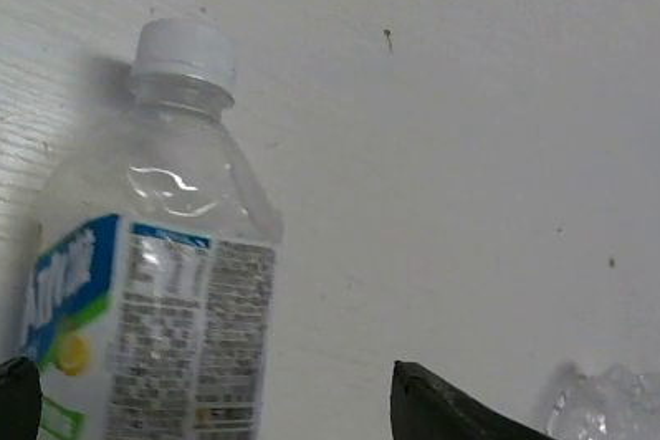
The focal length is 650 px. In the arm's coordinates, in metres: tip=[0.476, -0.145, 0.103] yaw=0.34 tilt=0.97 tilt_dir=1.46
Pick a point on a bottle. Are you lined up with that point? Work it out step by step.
Bottle: pixel (151, 286)
Going straight down, the gripper lands at: (170, 363)
Offset right in the picture ~ -0.006 m
Offset up in the picture ~ 0.020 m
Picture right, in the arm's axes = (cos(yaw), sin(yaw)) = (cos(0.34), sin(0.34)) = (0.943, 0.333)
Picture up, in the arm's axes = (-sin(yaw), cos(yaw)) = (-0.333, 0.943)
Move = offset right * picture right + offset up * picture up = -0.006 * (0.943, 0.333) + 0.020 * (-0.333, 0.943) = (-0.012, 0.017) m
Goal = tip + move = (0.476, -0.145) + (-0.012, 0.017) = (0.464, -0.128) m
Distance to move = sqrt((-0.012)**2 + 0.017**2) = 0.021 m
Lined up (within 0.02 m)? 0.021 >= 0.02, so no
